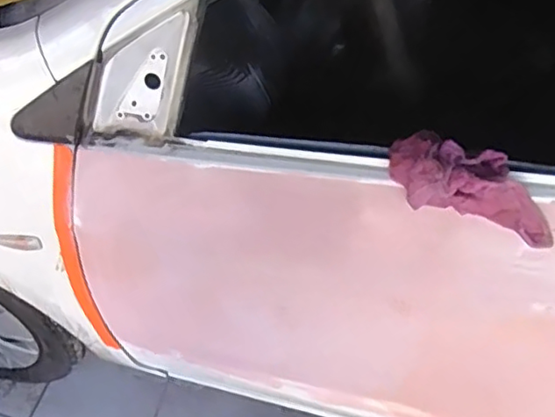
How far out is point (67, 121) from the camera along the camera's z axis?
0.828m

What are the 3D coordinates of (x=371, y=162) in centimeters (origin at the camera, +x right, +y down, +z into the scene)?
(11.3, -5.9, 79.1)

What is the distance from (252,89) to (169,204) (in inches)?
8.53

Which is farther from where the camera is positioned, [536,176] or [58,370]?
[58,370]

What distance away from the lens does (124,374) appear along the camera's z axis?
5.076 ft

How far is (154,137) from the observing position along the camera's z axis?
84.9 cm

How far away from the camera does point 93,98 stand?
2.706 ft

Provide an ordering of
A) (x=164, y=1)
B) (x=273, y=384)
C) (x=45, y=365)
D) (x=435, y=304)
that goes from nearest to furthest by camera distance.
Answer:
1. (x=164, y=1)
2. (x=435, y=304)
3. (x=273, y=384)
4. (x=45, y=365)

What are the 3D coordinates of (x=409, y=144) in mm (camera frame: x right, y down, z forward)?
(157, -80, 778)

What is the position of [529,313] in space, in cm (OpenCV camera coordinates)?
(31.4, 13.2, 84.8)

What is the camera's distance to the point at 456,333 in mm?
917

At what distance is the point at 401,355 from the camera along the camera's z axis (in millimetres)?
1001

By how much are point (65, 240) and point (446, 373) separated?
2.117 feet

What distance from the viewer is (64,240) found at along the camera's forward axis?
978 millimetres

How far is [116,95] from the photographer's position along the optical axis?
32.50 inches

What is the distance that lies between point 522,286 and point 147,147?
20.74 inches

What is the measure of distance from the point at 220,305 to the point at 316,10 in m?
0.546

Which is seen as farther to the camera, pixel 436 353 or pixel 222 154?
pixel 436 353

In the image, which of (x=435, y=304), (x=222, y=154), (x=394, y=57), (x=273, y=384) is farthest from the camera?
(x=273, y=384)

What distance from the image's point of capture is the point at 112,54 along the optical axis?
77.6 centimetres

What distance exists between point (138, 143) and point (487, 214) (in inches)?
18.26

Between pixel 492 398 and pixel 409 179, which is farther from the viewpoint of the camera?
pixel 492 398

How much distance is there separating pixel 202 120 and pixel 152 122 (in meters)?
0.093
